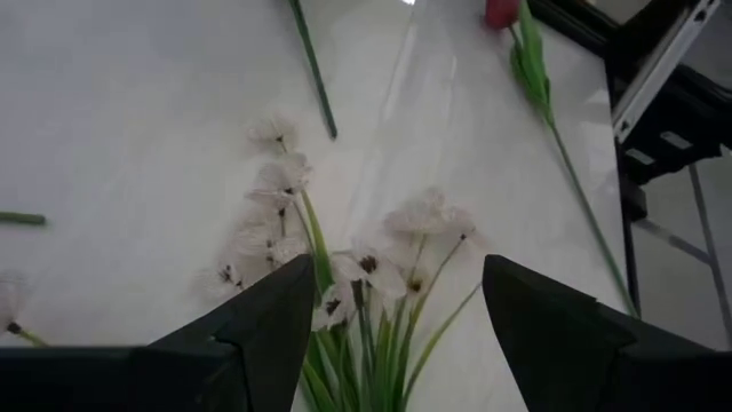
To be in line with the blossoms at 342,275, the fingertips should slide 0.024 m left.
Counting only the direction the gripper points, the blossoms at 342,275 is ahead of the jaw tips by 0.078 m.
On the wrist cam picture, the blossoms at 342,275 is away from where the fingers aim, vertically, by 0.045 m down.
